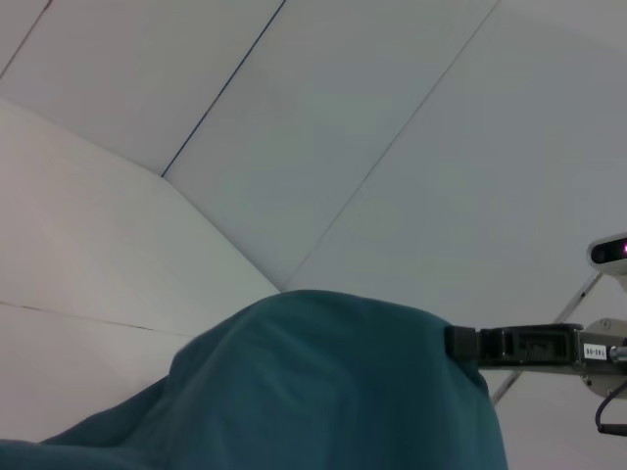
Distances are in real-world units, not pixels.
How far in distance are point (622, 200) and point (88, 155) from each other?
0.826 m

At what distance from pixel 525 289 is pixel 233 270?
0.449 m

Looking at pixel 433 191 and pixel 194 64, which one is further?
pixel 194 64

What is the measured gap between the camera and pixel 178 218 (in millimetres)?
1038

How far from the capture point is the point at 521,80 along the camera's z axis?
95.2 centimetres

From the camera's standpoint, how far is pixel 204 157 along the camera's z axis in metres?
1.237

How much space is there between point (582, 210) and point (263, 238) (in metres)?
0.550

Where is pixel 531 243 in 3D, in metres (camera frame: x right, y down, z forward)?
(0.331, 0.006, 0.886)

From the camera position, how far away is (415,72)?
104.8 cm

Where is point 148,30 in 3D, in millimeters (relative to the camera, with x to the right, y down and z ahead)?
(-278, -365, 1053)

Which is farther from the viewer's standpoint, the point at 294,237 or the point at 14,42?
the point at 294,237

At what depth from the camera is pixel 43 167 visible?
775mm

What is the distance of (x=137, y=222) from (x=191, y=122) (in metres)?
0.454

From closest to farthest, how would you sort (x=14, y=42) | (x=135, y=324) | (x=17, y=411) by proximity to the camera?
(x=17, y=411), (x=135, y=324), (x=14, y=42)

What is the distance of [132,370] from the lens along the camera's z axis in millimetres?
467

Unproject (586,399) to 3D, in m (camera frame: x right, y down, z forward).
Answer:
(0.374, 0.216, 0.807)

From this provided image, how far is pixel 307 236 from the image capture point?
1.085 m

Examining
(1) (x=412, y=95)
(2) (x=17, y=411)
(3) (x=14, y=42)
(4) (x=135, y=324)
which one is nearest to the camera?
(2) (x=17, y=411)

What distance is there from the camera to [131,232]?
783 mm

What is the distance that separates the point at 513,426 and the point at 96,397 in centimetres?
63.4

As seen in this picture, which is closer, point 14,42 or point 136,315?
point 136,315

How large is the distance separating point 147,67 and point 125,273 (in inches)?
22.92

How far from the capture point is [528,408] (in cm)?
83.8
